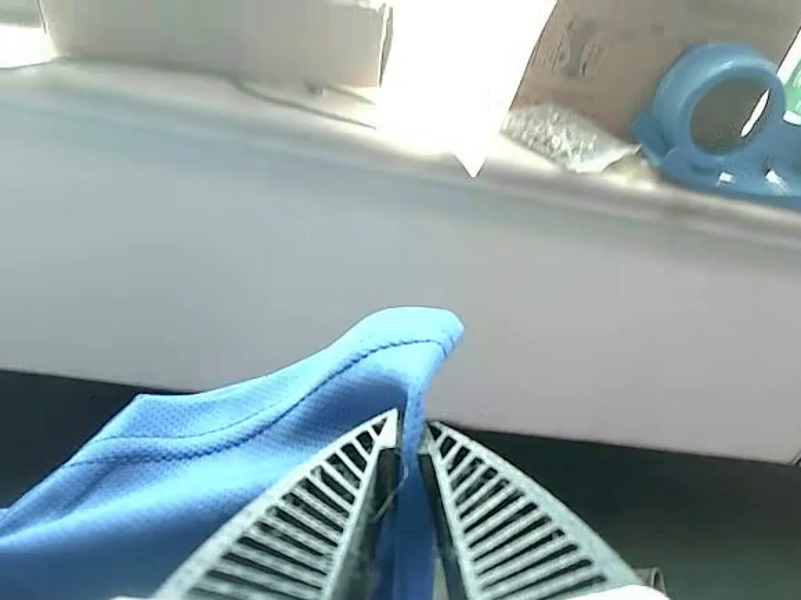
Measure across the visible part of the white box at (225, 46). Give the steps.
Real size ≈ 19.2 cm
Edge pixels: (56, 46), (388, 46)
Size in pixels = 388 − 56 = 332 px
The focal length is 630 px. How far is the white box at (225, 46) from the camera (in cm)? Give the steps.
Depth = focal length × real size / size in pixels = 630 × 19.2 / 332 = 36.4 cm
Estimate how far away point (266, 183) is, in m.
0.415
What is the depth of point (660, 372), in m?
0.546
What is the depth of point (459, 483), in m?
0.111
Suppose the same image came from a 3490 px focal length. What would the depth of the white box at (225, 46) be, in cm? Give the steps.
Depth = focal length × real size / size in pixels = 3490 × 19.2 / 332 = 201.8 cm
